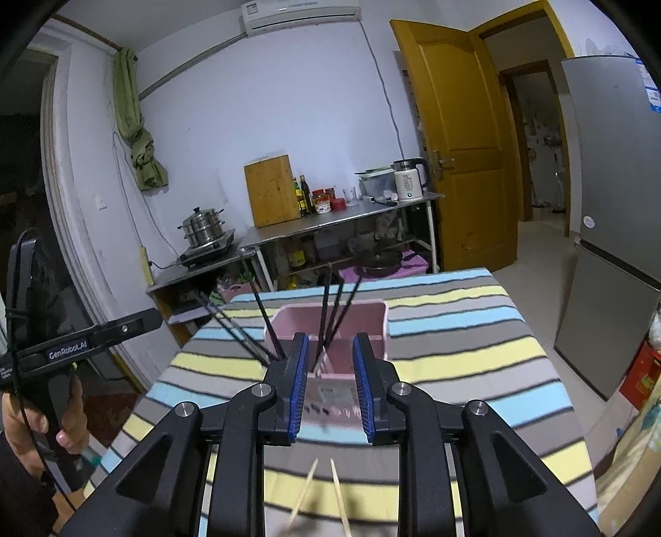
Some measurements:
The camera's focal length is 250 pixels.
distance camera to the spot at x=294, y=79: 134 centimeters
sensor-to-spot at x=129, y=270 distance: 111 centimeters
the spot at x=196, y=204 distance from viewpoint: 155 centimeters
